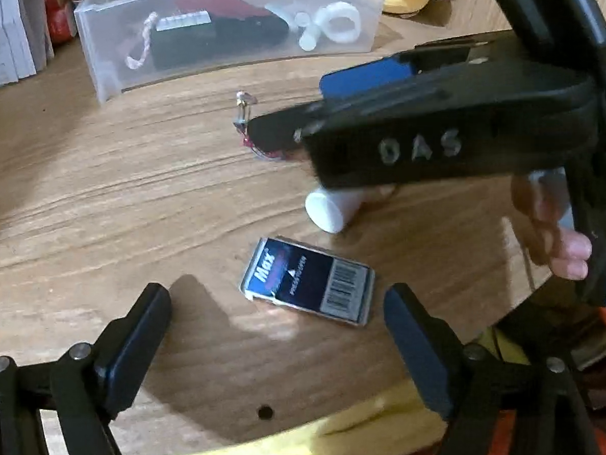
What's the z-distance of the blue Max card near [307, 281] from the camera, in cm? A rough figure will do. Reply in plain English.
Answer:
From the viewpoint of this photo, the blue Max card near [307, 281] is 13 cm away.
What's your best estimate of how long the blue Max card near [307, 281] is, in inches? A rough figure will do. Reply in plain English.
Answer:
At full length, the blue Max card near [307, 281] measures close to 2 in.
